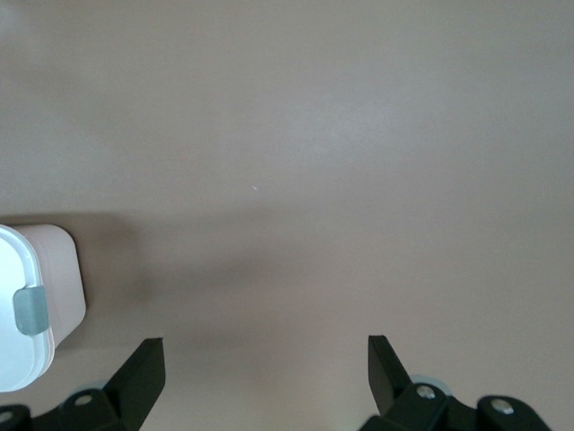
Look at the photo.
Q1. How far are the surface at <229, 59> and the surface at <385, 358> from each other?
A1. 56.0cm.

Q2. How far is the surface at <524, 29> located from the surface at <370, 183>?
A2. 35.0cm.

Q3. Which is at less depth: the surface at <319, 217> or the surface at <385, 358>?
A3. The surface at <385, 358>.

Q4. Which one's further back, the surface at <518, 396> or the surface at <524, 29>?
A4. The surface at <518, 396>.

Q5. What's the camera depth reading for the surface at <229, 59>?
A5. 57.2cm.

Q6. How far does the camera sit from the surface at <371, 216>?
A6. 60.8cm.

